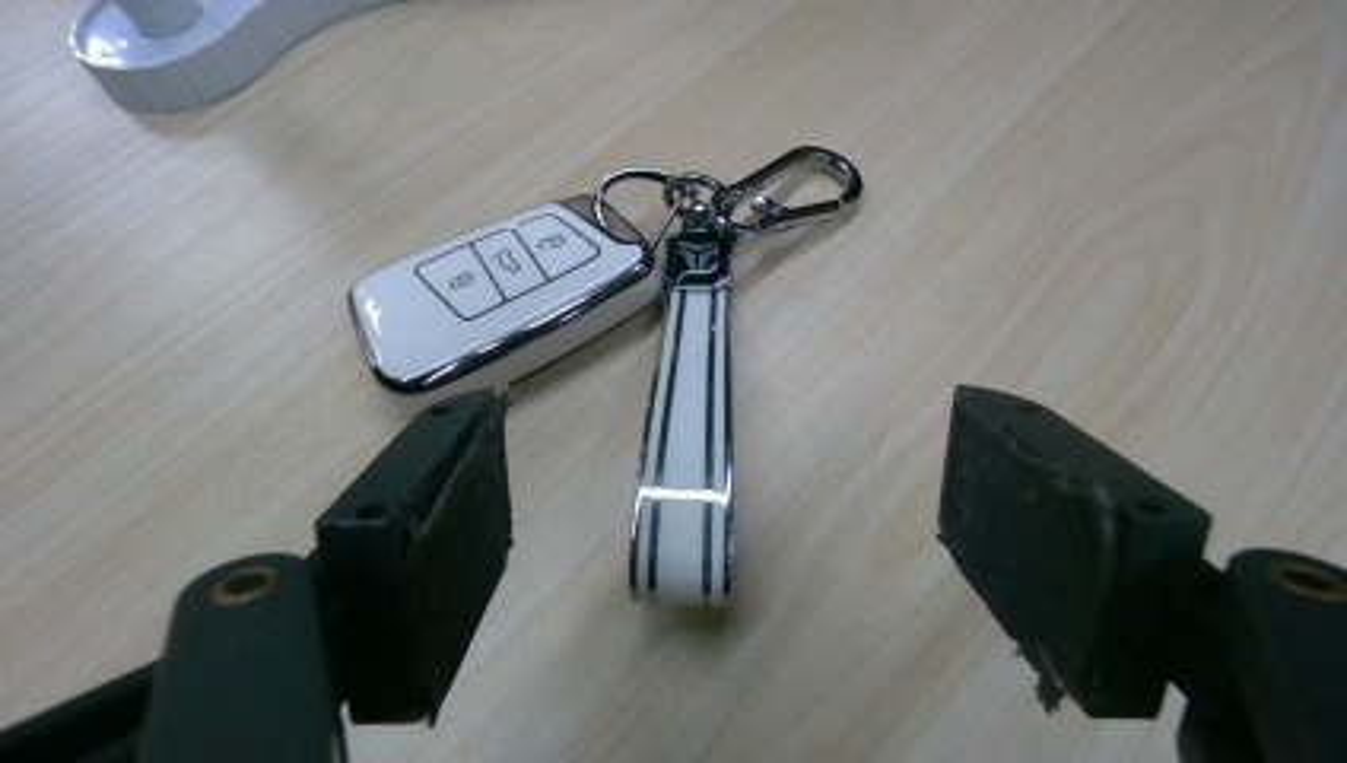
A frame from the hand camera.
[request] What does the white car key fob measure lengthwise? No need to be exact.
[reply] roughly 6 cm
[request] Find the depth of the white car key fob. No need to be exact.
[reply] roughly 15 cm
